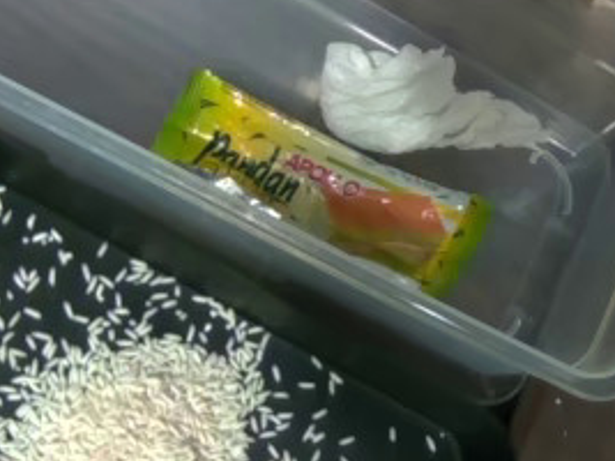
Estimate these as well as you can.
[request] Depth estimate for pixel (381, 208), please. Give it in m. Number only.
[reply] 0.310
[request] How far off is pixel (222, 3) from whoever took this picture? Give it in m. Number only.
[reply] 0.347
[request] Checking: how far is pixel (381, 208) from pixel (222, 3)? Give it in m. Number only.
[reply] 0.119
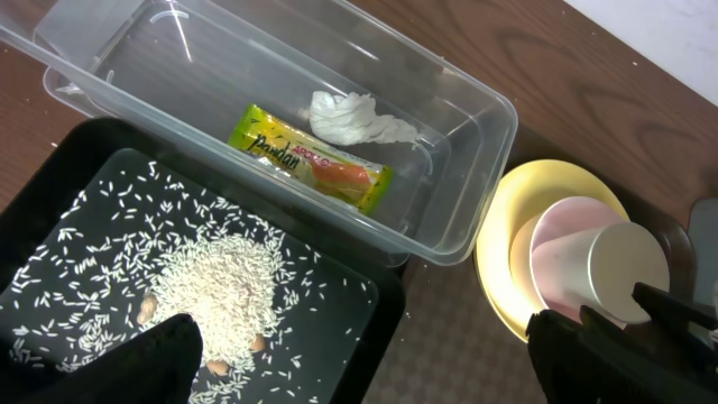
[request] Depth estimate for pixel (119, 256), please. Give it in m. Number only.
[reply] 0.274
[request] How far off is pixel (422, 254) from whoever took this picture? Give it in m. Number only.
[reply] 0.230
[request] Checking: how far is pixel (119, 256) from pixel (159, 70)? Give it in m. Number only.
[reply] 0.158
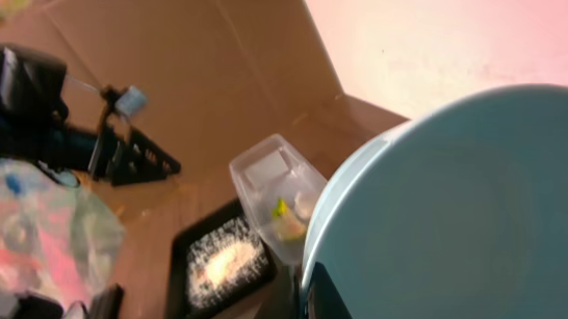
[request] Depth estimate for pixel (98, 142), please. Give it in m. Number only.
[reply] 0.407
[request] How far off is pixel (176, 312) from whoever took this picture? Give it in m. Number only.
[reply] 0.541
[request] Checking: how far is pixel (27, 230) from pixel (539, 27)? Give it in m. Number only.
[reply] 1.298
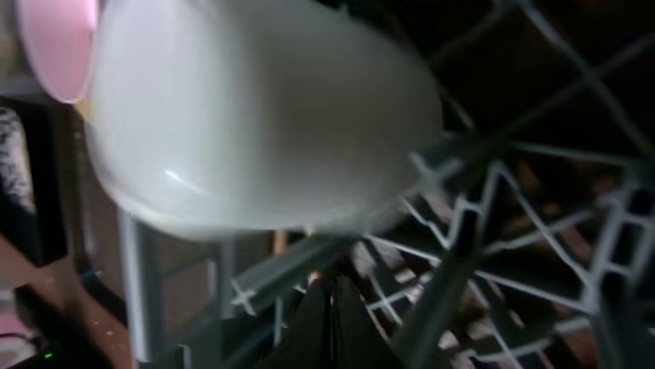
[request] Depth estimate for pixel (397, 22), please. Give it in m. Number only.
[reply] 0.142
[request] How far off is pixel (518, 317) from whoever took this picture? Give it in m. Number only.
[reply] 0.141
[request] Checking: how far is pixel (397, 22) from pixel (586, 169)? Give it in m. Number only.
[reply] 0.093
